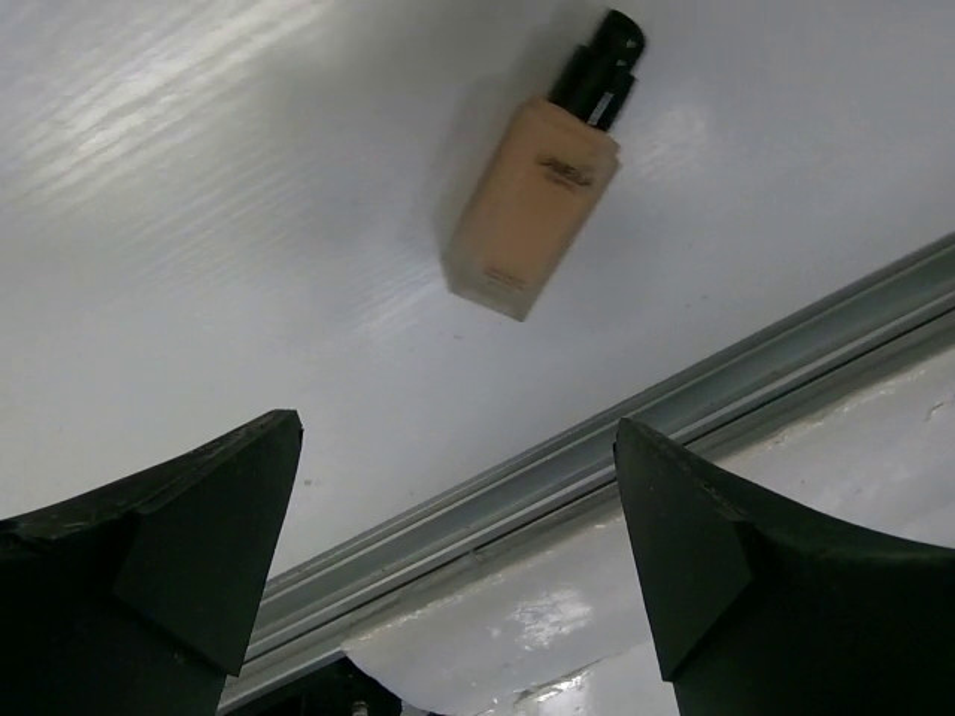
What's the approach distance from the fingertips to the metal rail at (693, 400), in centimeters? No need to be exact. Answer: Approx. 9 cm.
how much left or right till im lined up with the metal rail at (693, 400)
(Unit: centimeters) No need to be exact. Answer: 11 cm to the right.
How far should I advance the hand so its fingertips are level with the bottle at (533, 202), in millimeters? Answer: Approx. 81 mm.
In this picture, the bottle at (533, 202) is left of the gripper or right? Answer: Right.
